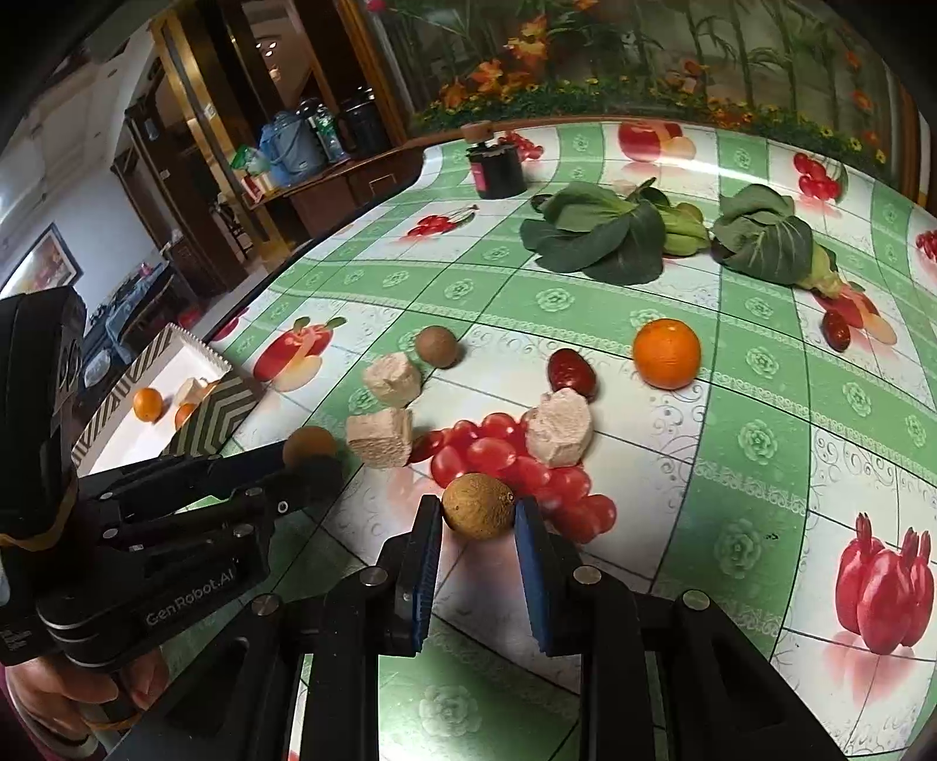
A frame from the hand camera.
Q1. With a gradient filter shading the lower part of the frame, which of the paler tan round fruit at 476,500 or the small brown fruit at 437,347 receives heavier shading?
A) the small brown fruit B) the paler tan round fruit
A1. B) the paler tan round fruit

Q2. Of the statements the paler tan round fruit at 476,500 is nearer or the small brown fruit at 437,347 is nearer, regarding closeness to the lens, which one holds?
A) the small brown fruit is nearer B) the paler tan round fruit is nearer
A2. B) the paler tan round fruit is nearer

